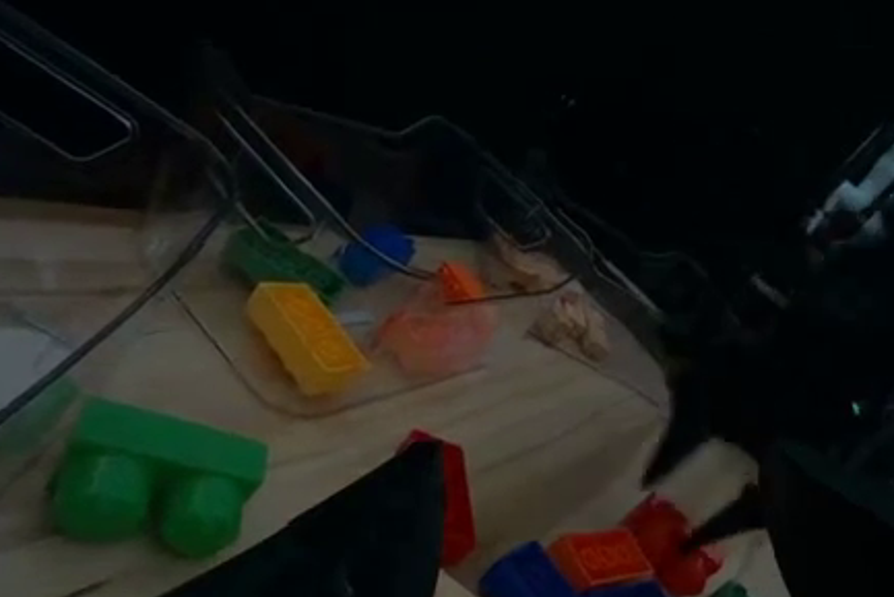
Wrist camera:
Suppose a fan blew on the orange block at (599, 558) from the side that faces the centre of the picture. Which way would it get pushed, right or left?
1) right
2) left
1) right
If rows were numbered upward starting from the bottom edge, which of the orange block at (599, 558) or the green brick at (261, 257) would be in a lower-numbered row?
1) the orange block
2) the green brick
1) the orange block
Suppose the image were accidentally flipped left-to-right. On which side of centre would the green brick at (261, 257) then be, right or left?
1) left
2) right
2) right
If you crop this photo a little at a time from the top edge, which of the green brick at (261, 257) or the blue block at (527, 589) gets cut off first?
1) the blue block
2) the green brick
2) the green brick
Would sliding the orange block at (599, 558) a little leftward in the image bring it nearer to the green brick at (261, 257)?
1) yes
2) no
1) yes
